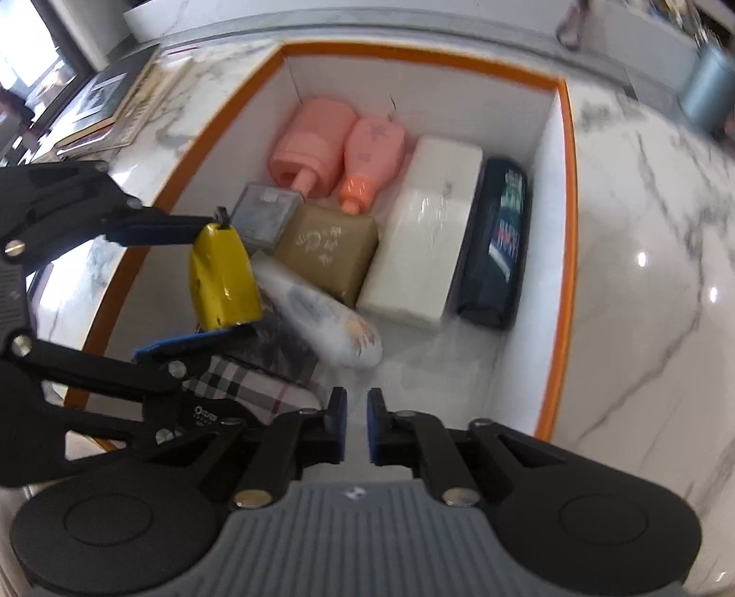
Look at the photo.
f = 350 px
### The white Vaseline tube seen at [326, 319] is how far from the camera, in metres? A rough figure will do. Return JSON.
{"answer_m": 0.19}

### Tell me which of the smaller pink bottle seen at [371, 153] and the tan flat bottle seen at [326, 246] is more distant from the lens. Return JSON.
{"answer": "smaller pink bottle"}

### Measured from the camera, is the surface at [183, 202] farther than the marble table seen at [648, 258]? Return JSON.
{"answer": false}

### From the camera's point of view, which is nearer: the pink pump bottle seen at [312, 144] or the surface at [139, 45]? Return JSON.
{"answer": "pink pump bottle seen at [312, 144]"}

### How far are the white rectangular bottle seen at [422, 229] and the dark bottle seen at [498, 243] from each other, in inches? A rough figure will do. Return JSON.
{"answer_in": 2}

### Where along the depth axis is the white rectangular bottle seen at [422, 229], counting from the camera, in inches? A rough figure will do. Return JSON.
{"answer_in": 9}

